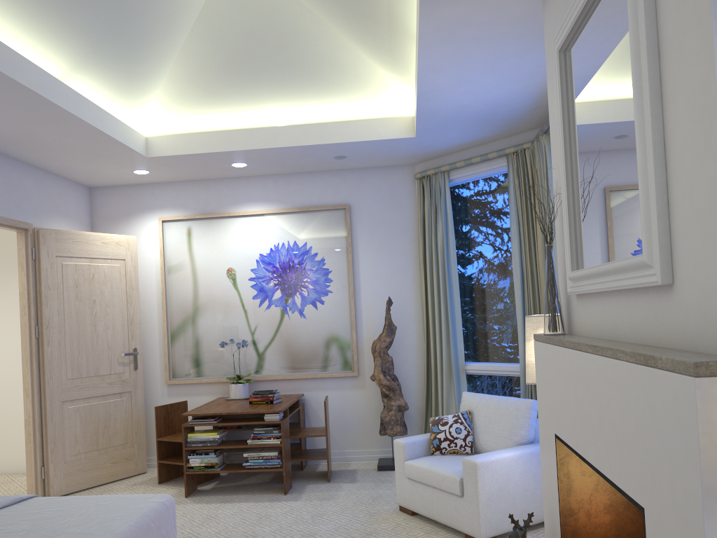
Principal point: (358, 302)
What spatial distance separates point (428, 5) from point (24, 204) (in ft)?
11.2

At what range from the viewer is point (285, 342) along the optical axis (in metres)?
5.33

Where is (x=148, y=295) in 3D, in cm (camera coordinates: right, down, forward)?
(-185, -6, 545)

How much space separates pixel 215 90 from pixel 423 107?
5.15 ft

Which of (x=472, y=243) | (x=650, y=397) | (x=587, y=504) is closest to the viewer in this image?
(x=650, y=397)

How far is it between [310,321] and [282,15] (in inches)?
95.1

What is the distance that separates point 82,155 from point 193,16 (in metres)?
1.34

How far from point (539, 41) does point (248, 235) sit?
10.2 ft

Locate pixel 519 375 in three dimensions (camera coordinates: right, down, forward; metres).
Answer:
(1.19, 0.54, 4.57)

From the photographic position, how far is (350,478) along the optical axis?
4769 mm

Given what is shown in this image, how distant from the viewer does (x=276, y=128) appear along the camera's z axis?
453 centimetres

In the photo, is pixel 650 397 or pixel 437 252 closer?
pixel 650 397

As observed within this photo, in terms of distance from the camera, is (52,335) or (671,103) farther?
(52,335)

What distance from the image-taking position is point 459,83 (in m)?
3.44

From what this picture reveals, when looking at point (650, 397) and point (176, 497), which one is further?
point (176, 497)

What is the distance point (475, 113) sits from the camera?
3.97 metres

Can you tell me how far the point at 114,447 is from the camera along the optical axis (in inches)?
198

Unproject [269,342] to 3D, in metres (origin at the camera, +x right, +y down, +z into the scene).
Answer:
(-0.76, 0.35, 5.34)

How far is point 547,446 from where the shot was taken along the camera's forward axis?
2407 mm

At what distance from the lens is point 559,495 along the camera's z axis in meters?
2.25

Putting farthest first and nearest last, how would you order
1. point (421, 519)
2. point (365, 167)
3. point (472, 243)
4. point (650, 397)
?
point (365, 167) → point (472, 243) → point (421, 519) → point (650, 397)

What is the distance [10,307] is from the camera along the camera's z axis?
5.55 metres

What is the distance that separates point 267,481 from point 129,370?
1513mm
